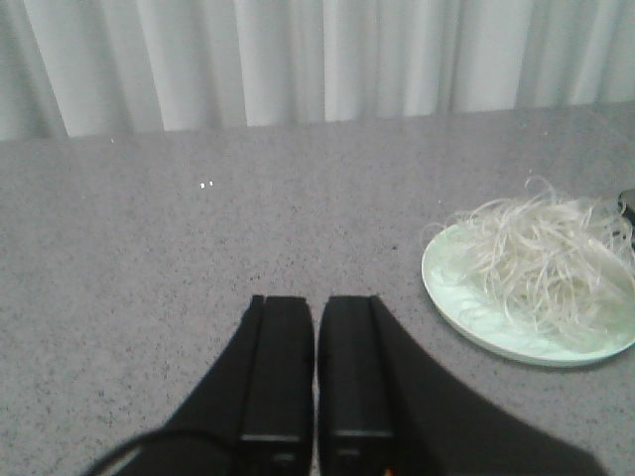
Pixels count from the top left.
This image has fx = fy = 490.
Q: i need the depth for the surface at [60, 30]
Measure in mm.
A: 694 millimeters
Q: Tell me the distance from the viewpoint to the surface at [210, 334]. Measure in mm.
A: 419 millimeters
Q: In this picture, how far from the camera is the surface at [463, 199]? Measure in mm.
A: 568 millimeters
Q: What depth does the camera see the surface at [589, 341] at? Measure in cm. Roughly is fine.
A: 37 centimeters
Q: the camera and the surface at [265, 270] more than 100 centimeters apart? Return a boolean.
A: False
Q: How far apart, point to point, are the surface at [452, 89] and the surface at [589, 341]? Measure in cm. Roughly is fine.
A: 53 centimeters
